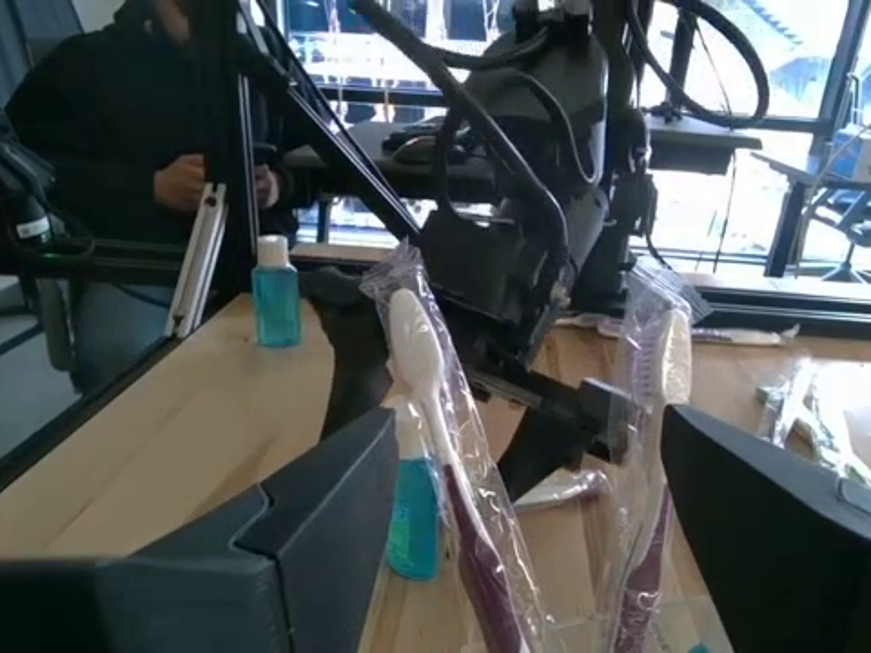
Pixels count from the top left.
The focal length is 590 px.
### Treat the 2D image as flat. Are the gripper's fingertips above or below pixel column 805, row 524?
The gripper's fingertips appear above pixel column 805, row 524 in the 2D image.

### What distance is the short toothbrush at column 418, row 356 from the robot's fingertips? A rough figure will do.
My estimate: 7 cm.

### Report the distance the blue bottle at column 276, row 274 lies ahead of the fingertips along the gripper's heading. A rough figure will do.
Close to 35 cm.

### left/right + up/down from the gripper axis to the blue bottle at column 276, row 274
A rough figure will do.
It's 17 cm to the left and 7 cm down.

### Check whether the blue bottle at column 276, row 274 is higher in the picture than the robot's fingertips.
Yes.

